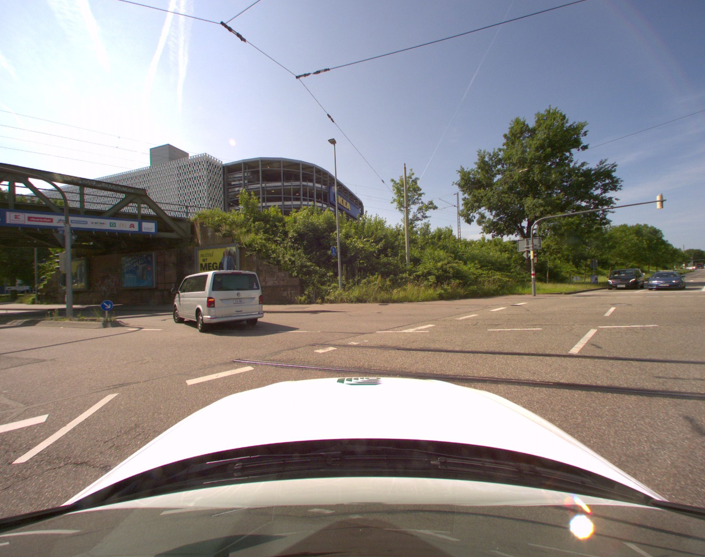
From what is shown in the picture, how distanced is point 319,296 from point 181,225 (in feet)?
42.8

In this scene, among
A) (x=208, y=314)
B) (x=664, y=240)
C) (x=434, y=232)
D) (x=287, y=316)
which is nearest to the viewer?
(x=208, y=314)

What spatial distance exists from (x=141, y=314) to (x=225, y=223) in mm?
8263

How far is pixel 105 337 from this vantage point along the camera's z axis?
8652 millimetres

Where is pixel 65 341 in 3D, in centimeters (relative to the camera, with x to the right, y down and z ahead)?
(-871, 189, 829)

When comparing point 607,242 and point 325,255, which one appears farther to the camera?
point 607,242

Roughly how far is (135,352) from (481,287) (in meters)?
18.8

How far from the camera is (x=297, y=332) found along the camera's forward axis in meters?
8.00

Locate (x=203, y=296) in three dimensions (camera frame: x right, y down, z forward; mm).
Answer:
(-4691, 576, 8556)

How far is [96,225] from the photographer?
17882mm

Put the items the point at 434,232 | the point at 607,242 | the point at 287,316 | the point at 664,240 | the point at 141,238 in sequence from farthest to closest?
1. the point at 664,240
2. the point at 607,242
3. the point at 434,232
4. the point at 141,238
5. the point at 287,316

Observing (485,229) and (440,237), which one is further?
(485,229)

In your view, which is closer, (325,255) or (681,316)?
(681,316)

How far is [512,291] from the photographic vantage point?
21.3 metres

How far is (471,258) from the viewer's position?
81.6 ft

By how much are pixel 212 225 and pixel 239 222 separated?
2060 millimetres

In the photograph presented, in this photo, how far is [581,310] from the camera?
34.1 ft

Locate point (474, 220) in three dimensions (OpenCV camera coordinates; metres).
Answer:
(16.66, -7.82, 36.46)

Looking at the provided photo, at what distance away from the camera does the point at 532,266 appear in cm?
3735

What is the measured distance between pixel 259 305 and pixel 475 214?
116ft

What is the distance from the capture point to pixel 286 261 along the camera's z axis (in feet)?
59.6

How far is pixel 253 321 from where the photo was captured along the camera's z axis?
874cm

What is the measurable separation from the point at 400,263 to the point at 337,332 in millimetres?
13679
